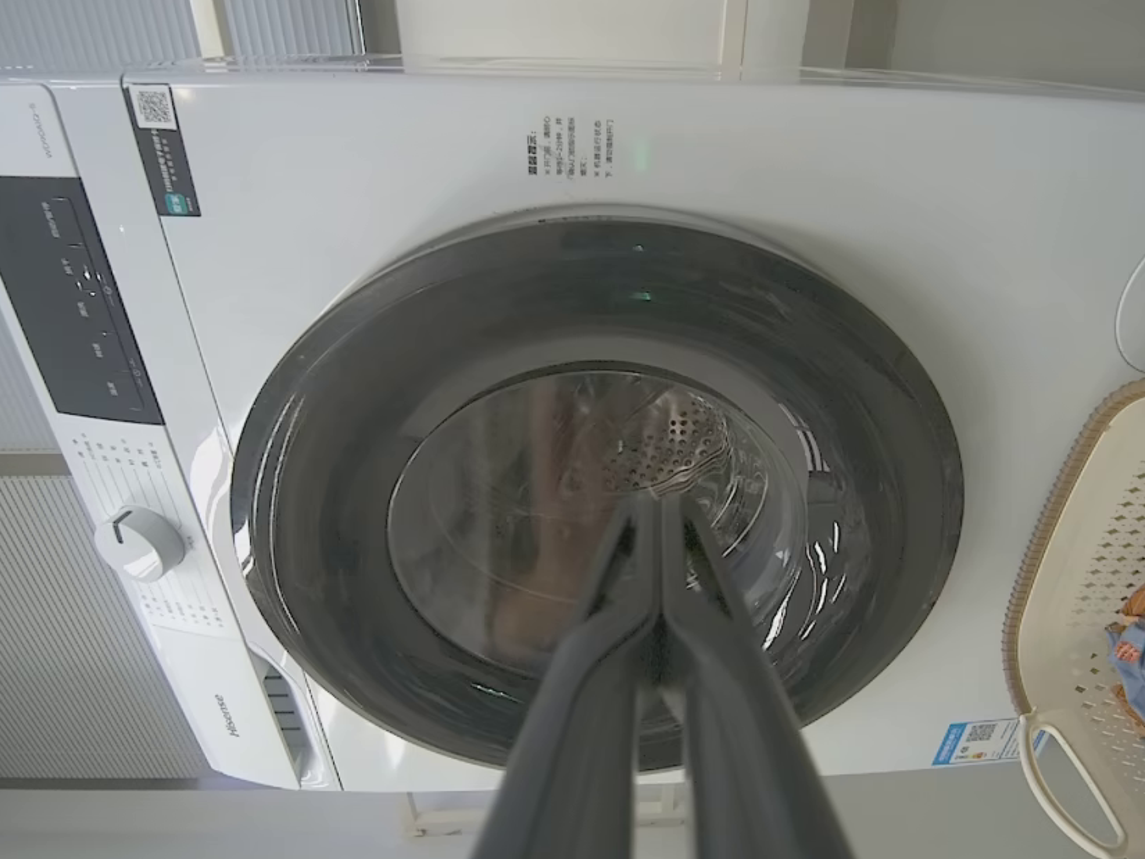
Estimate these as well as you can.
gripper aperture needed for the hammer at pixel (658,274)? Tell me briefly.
I don't see a hammer.

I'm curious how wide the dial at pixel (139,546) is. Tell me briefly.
The dial at pixel (139,546) is roughly 2.1 inches across.

